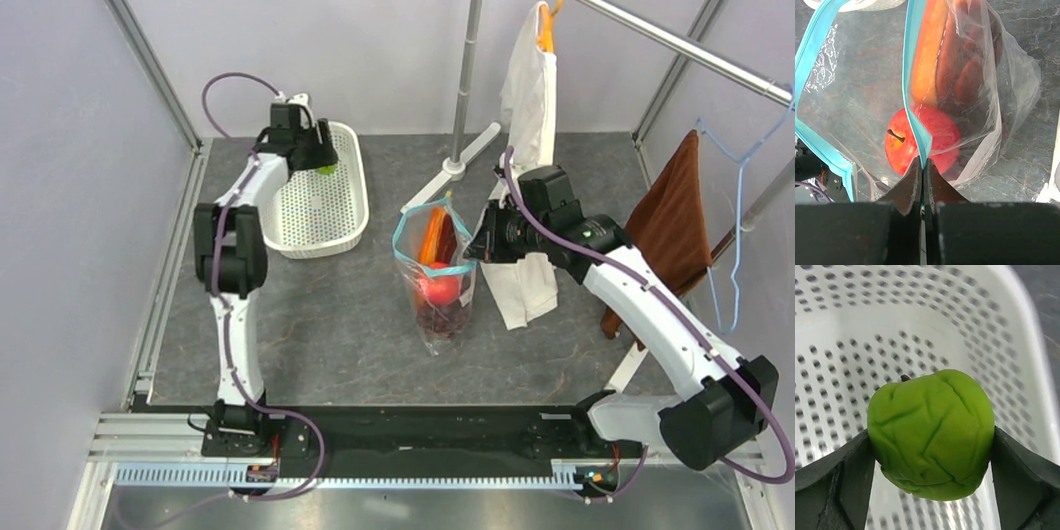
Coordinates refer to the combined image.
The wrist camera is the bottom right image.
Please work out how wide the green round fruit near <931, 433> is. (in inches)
That'd be about 2.3 in.

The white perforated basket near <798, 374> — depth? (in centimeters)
I'd estimate 20.9 cm.

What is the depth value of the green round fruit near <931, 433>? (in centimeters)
The camera is 11.6 cm from the green round fruit near <931, 433>.

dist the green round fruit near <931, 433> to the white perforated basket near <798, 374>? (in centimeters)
Around 14.6 cm.

